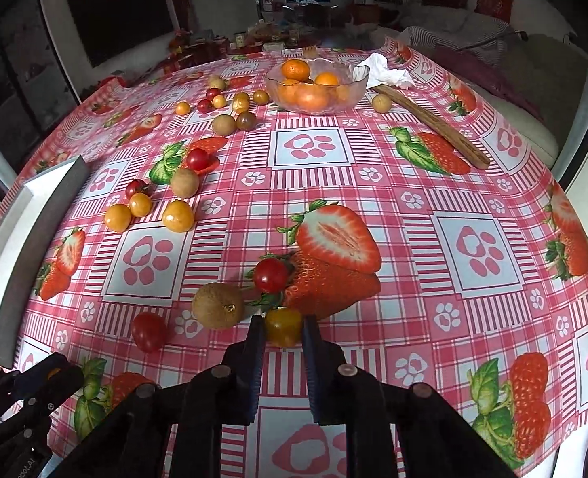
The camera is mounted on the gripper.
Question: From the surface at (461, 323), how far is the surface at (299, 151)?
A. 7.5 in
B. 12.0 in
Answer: A

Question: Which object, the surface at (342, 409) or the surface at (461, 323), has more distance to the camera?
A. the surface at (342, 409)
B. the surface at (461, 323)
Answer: B

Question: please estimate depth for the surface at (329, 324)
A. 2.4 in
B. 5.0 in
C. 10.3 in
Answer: B

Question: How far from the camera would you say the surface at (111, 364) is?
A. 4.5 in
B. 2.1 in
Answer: A

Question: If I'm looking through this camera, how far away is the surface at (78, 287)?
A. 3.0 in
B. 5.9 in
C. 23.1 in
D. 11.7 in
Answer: B

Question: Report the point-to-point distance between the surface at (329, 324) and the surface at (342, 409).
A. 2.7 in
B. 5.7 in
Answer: A

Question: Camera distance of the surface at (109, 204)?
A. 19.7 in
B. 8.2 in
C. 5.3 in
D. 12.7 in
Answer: B

